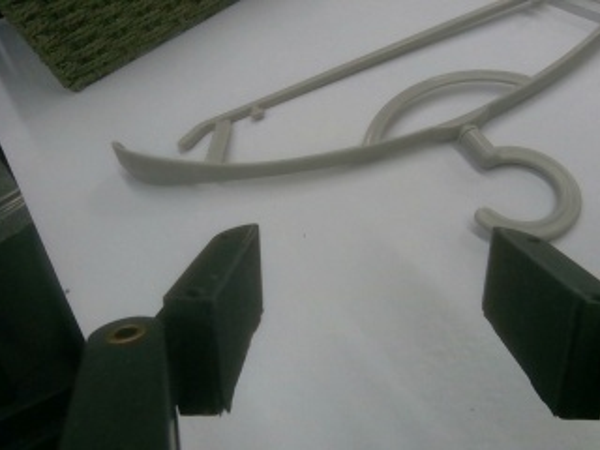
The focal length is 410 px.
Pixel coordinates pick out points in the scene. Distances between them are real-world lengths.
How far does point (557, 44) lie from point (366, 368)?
264 mm

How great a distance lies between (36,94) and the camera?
1.237 feet

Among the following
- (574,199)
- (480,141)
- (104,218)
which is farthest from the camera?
(104,218)

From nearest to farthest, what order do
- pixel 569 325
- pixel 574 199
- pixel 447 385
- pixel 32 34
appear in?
pixel 569 325 → pixel 447 385 → pixel 574 199 → pixel 32 34

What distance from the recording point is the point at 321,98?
0.973 feet

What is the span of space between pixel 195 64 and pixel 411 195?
22.8cm

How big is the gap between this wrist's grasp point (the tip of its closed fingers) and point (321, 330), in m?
0.10

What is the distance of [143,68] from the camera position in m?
0.37

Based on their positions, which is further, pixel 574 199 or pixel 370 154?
pixel 370 154

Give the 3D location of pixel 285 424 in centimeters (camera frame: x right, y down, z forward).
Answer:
(-0.6, 8.8, 18.0)

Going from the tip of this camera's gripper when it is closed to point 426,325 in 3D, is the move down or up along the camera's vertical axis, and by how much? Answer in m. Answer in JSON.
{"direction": "down", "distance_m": 0.041}

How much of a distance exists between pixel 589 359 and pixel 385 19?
33.3 cm

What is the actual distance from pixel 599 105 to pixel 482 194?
0.10 meters

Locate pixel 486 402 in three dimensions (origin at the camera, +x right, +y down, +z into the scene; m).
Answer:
(0.079, 0.075, 0.165)

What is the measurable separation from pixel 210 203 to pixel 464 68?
0.657 ft

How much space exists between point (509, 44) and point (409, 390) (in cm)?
25.7

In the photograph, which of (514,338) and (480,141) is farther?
(480,141)

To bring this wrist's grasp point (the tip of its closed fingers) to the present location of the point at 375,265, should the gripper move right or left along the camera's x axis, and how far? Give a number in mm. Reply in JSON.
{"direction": "right", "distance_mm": 21}

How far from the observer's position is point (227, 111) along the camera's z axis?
30.8cm

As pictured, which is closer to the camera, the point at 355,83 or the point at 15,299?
the point at 355,83

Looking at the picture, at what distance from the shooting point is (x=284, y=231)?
0.24 metres

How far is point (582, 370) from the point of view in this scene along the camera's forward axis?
0.219 ft

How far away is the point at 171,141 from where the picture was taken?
0.998ft

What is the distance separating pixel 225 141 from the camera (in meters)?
0.29

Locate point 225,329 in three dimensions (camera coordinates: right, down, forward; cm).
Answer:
(-1.3, 1.9, 7.6)

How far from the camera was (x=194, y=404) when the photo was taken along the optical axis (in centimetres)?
7.4

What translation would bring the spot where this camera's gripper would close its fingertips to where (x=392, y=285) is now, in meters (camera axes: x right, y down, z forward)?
(0.028, 0.024, 0.093)
